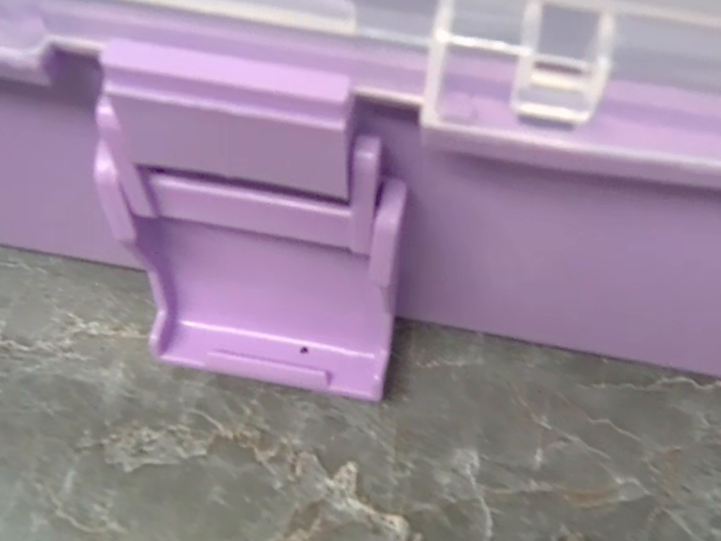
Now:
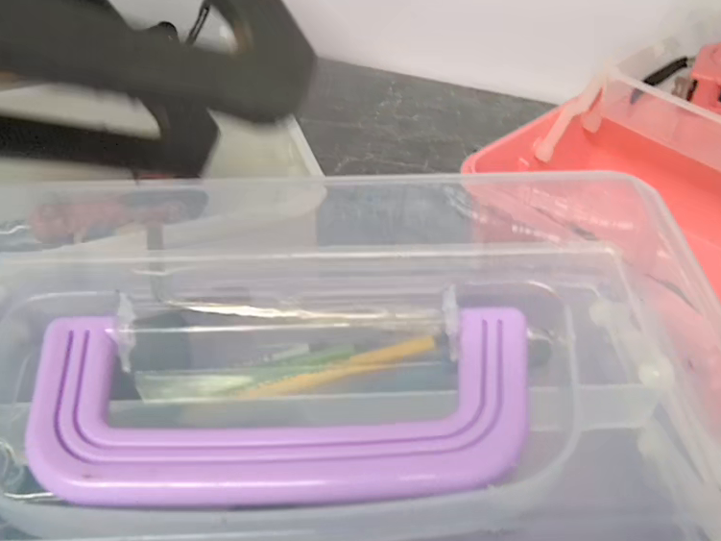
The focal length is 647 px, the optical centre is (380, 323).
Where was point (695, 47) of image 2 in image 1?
out of view
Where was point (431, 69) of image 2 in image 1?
out of view
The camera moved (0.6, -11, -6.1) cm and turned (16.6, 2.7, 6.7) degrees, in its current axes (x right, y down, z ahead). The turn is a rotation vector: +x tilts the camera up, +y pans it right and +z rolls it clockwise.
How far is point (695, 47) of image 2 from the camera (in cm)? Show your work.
Match in image 1: out of view, so can't triangulate
Depth by eye ≈ 41.4 cm
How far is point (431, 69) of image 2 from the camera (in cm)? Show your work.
Match in image 1: out of view, so can't triangulate
Depth by eye ≈ 57.8 cm
